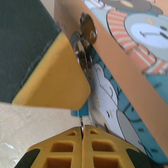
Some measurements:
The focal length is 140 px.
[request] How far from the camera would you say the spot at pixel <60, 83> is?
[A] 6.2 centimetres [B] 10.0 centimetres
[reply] A
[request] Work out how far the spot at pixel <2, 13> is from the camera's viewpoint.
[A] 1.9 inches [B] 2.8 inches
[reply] A
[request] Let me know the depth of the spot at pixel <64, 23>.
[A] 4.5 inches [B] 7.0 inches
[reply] A
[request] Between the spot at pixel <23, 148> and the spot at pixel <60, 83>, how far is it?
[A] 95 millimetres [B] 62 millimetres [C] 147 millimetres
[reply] C
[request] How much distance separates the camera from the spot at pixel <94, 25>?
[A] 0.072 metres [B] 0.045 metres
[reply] A
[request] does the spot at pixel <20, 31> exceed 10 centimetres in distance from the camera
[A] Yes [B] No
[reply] B
